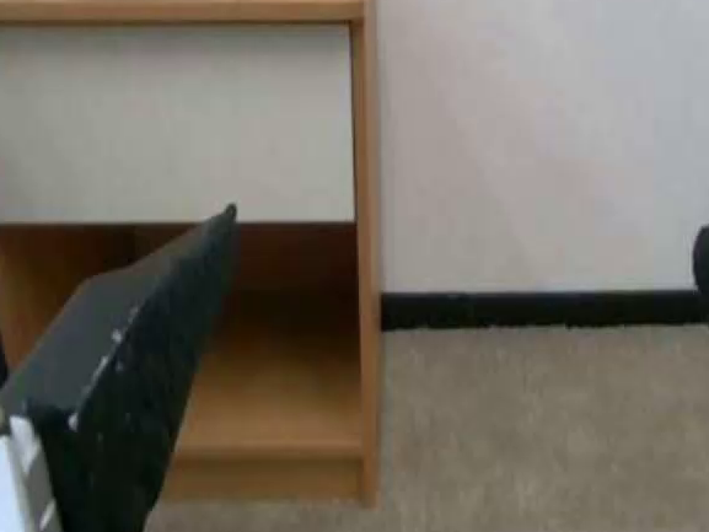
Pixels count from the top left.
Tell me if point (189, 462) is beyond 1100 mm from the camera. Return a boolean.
false
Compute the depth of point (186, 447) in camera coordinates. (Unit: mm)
~705 mm
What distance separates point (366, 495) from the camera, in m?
~0.712 m
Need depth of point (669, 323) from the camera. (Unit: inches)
~38.0 in
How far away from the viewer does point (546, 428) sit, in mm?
~801 mm
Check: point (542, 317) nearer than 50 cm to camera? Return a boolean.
false
